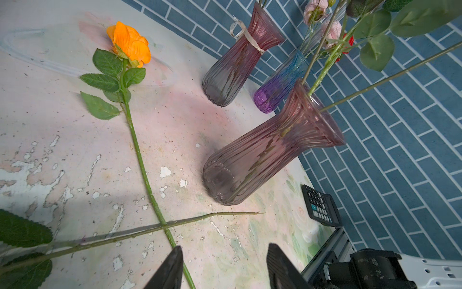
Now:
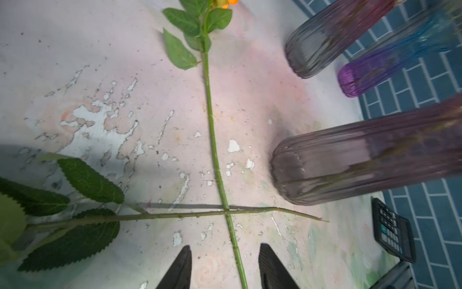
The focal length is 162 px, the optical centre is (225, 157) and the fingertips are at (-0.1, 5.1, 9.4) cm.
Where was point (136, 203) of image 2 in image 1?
[69, 241]
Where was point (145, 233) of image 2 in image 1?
[82, 266]
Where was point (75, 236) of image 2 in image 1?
[3, 286]
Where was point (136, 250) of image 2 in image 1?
[74, 284]
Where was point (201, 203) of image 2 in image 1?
[139, 226]
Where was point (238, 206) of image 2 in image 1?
[176, 220]
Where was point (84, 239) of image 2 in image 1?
[13, 287]
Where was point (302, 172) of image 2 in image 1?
[229, 178]
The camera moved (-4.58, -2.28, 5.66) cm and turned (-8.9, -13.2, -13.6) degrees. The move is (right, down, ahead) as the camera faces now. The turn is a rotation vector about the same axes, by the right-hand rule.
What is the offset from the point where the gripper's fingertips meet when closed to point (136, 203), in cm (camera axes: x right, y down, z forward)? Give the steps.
Match in image 1: (69, 241)
Lens distortion: small, but non-square pixels can throw off triangulation
Depth ≈ 14.9 cm
Right of the camera ≈ -8.1 cm
Down from the camera ≈ 3.9 cm
Offset = (right, down, depth) - fingertips = (-8.1, 3.9, 14.9) - (-0.1, 5.1, 9.4) = (-8.0, -1.2, 5.5) cm
Would the fingertips close on that exact spot? no
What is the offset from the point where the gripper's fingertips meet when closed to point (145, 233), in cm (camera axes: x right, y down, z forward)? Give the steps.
Match in image 1: (82, 266)
Lens distortion: small, but non-square pixels can throw off triangulation
Depth ≈ 14.7 cm
Right of the camera ≈ -7.2 cm
Down from the camera ≈ 6.4 cm
Offset = (right, down, depth) - fingertips = (-7.2, 6.4, 14.7) - (-0.1, 5.1, 9.4) = (-7.1, 1.3, 5.3) cm
Would the fingertips close on that exact spot? no
